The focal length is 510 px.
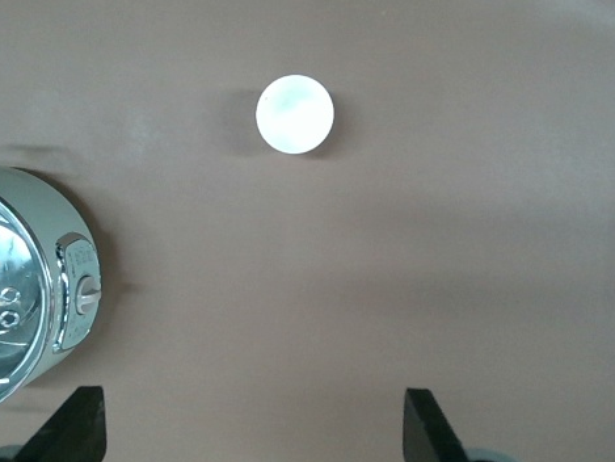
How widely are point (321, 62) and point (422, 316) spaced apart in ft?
1.056

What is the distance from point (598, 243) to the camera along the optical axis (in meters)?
0.614

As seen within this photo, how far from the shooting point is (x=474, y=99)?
23.27 inches

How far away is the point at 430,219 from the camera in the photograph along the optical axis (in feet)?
1.982

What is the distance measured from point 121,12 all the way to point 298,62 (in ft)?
0.691

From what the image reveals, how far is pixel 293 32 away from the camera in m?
0.576

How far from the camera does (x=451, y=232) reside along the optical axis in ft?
1.990

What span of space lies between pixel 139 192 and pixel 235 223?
119mm

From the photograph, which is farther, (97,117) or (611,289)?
(611,289)

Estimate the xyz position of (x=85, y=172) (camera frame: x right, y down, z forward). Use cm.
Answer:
(-26.1, -6.9, 58.5)

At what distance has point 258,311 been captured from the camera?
0.609m

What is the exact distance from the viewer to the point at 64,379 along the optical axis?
2.003ft

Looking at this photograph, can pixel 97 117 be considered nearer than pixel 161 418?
Yes

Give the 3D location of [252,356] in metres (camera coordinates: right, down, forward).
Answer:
(-0.067, 0.151, 0.614)

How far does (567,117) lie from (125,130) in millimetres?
514

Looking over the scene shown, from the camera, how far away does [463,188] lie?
601 mm

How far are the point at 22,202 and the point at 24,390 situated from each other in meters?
0.271

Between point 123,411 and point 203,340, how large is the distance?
135 millimetres

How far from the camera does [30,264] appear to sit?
1.696 feet

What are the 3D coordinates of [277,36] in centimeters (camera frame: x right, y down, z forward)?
(-3.5, -22.3, 57.6)
